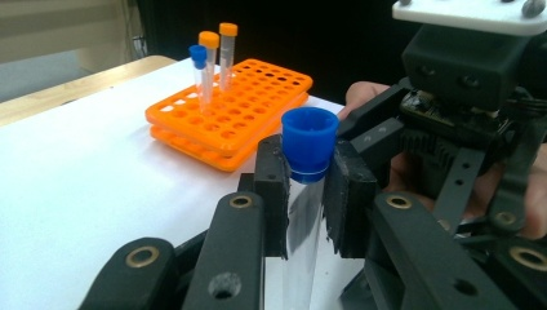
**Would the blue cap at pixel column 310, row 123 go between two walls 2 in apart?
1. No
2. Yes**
2

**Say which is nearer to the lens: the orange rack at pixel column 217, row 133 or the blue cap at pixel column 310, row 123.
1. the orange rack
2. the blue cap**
2

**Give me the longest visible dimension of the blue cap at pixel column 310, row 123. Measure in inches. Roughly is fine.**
1 in

